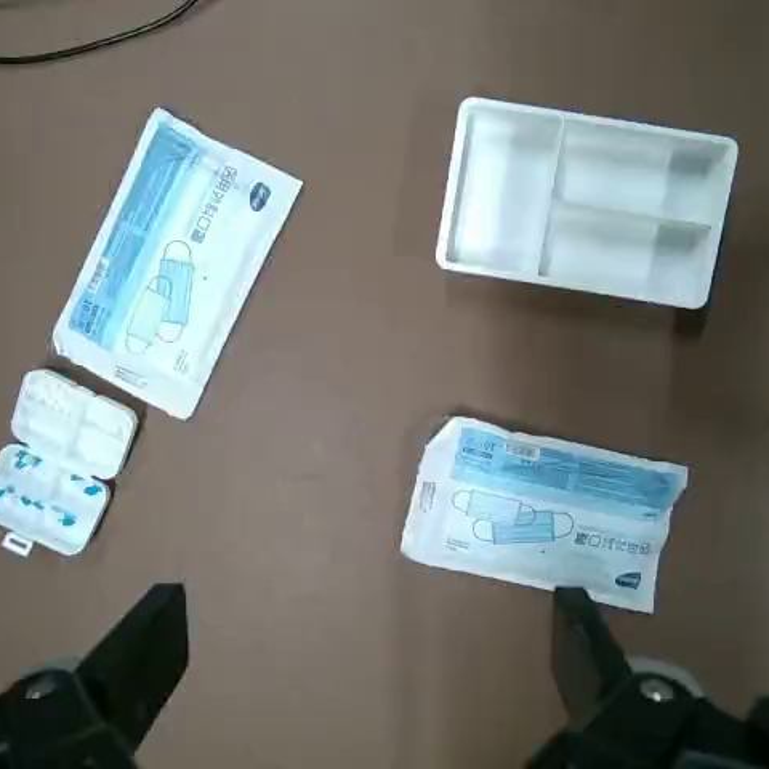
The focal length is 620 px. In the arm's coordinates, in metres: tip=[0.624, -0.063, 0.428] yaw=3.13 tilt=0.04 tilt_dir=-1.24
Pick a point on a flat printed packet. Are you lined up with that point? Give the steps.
Flat printed packet: pixel (543, 513)
Going straight down, the gripper lands at: (412, 409)
Offset right in the picture ~ 0.120 m
Offset up in the picture ~ -0.096 m
Picture right, in the arm's axes = (cos(yaw), sin(yaw)) = (cos(3.13), sin(3.13)) = (-1.000, 0.012)
Picture up, in the arm's axes = (-sin(yaw), cos(yaw)) = (-0.012, -1.000)
Move = offset right * picture right + offset up * picture up = 0.120 * (-1.000, 0.012) + (-0.096) * (-0.012, -1.000) = (-0.119, 0.097) m
New position = tip + move = (0.624, -0.063) + (-0.119, 0.097) = (0.505, 0.034) m
Length of the move = sqrt((-0.119)**2 + 0.097**2) = 0.154 m
Lined up (within 0.02 m)? 0.154 >= 0.02, so no
